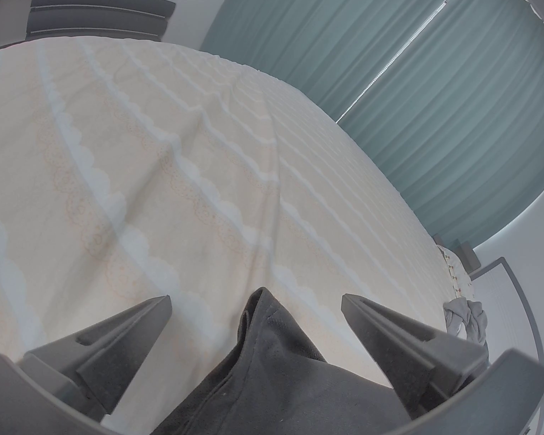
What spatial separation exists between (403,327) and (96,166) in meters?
0.199

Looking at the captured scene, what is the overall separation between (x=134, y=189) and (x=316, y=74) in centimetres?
161.3

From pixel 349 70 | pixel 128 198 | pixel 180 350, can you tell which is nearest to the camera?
pixel 180 350

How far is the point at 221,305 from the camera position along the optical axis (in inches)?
4.34

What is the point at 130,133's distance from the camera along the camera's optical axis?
0.429ft

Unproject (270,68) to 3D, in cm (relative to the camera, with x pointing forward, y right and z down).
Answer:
(130.6, 1.7, -127.4)

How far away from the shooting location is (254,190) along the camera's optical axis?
0.629 ft

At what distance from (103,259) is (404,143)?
1.680 m

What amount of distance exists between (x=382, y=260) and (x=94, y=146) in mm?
414

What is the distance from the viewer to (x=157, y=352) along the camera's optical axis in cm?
7.3

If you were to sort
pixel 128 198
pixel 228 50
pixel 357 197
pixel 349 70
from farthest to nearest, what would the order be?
1. pixel 228 50
2. pixel 349 70
3. pixel 357 197
4. pixel 128 198

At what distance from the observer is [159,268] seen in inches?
3.88

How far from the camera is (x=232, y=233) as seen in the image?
0.481 ft

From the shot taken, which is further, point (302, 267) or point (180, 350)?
point (302, 267)

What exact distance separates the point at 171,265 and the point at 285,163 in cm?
21.6

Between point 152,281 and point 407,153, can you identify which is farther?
point 407,153

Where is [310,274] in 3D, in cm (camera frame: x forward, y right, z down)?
(17.7, 3.8, 5.5)

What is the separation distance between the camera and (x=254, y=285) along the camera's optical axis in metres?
0.131

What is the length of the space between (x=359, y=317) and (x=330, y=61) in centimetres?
164.4

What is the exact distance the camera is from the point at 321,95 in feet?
4.170

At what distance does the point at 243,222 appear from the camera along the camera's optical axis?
16.0 cm

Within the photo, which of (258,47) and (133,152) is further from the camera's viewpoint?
(258,47)

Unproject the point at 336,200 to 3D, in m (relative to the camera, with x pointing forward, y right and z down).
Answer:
(0.308, 0.109, -0.028)
